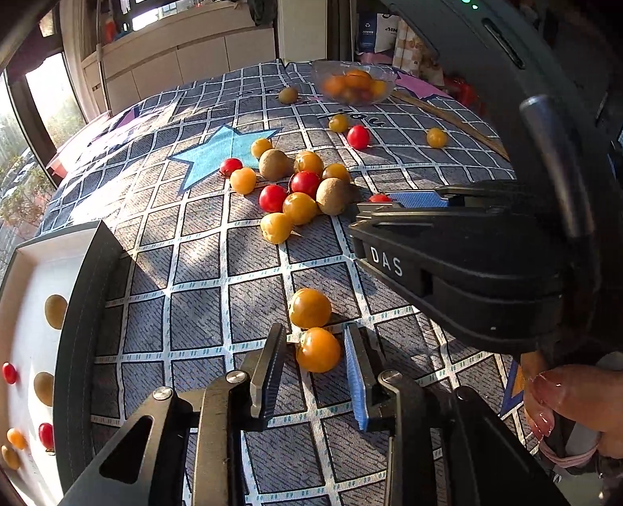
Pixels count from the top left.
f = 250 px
- Which has more distance from the camera: pixel (366,273) or pixel (170,123)?
- pixel (170,123)
- Let me check the distance from pixel (192,119) to pixel (170,123). [centimeters] A rough figure will do. Spell it out.
- four centimetres
- Estimate the true distance between pixel (416,412) and pixel (322,100). [centimeters] A rough figure will do. Spell it out.
- thirty-eight centimetres
